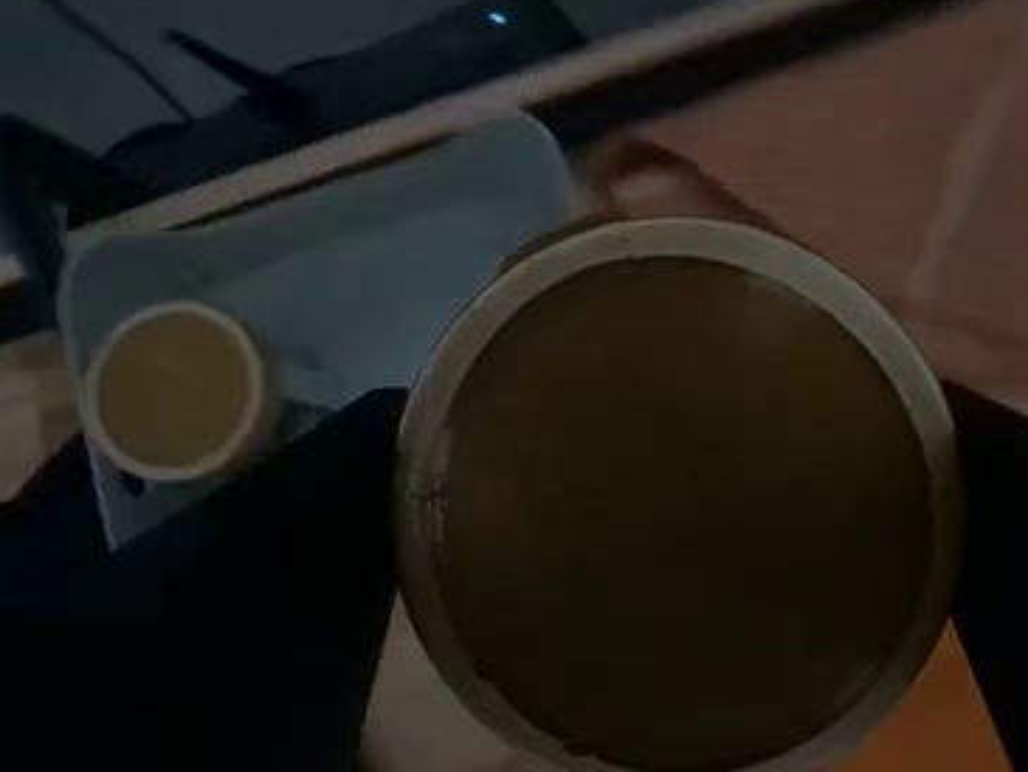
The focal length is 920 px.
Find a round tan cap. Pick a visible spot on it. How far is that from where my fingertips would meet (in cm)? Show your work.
Where the fingertips would meet: pixel (654, 432), depth ≈ 11.0 cm
Round tan cap: pixel (677, 497), depth ≈ 9.1 cm
Ahead = object depth − fingertip depth = 9.1 − 11.0 = -1.9 cm
Right of the fingertips ≈ 0.1 cm
Down from the fingertips ≈ 0.3 cm
Total distance = √(ahead² + right² + down²) = √((-1.9)² + 0.1² + 0.3²) = 1.9 cm
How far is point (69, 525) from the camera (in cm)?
36.1
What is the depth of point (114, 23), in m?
1.366
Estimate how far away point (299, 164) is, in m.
0.419
